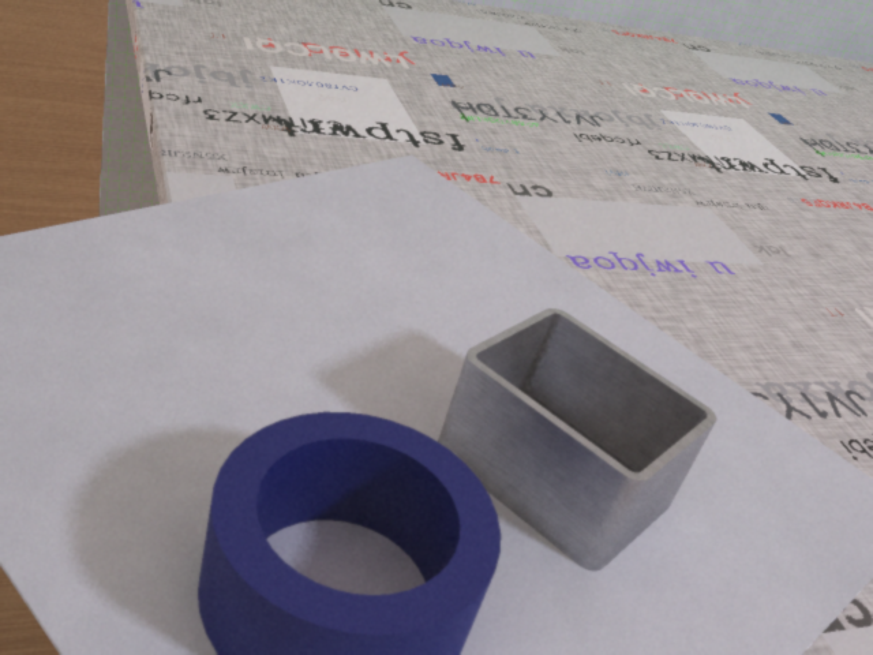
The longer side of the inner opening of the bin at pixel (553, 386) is 0.090 m.
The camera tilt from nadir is 56°.
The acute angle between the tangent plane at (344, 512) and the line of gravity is 0°.
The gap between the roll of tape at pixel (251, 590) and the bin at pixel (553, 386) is 0.043 m.
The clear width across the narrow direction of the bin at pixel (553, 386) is 0.068 m.
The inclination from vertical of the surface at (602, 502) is 0°.
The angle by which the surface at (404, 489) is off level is 90°.
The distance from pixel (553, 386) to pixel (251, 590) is 0.226 m.
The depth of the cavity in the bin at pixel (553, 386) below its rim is 0.053 m.
